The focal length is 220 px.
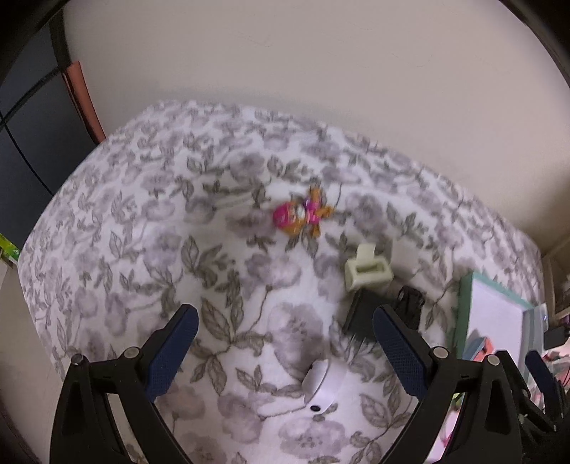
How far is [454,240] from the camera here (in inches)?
11.12

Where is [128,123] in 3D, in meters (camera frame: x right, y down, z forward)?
(-0.475, -0.373, 0.465)

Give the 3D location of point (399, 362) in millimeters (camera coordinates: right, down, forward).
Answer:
(51, 52, 78)

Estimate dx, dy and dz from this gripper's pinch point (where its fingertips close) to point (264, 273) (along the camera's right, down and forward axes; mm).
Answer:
(-23, -2, 127)

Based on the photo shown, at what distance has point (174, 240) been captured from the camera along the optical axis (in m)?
0.276

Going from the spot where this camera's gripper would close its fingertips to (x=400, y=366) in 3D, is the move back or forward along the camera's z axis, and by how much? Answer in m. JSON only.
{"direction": "back", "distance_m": 0.055}

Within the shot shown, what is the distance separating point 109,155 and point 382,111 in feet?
2.110

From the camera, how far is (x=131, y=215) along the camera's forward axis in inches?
11.68

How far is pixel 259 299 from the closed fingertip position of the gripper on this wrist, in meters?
0.119

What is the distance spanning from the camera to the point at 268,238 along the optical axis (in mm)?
280

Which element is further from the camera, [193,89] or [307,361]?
[193,89]

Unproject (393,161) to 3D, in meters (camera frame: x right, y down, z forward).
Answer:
(0.210, -0.161, 0.362)

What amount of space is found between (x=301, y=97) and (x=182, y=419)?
586 millimetres

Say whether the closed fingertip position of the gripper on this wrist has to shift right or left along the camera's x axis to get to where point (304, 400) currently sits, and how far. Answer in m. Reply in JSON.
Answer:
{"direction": "right", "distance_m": 0.020}

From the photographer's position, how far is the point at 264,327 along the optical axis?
8.95 inches

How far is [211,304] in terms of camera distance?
238 mm

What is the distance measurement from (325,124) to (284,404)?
489 mm

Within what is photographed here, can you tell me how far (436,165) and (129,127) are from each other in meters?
0.796

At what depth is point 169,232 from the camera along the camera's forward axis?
0.282 m

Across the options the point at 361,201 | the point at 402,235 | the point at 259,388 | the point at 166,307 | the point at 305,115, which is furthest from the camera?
the point at 305,115

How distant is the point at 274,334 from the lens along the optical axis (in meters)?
0.224

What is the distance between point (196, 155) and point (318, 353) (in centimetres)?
37.7

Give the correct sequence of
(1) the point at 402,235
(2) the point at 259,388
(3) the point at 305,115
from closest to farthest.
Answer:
1. (2) the point at 259,388
2. (1) the point at 402,235
3. (3) the point at 305,115

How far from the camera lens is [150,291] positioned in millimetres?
240

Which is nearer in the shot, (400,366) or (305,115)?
(400,366)

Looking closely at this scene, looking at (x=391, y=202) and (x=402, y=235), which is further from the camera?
(x=391, y=202)

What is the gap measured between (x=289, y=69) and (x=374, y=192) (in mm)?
315
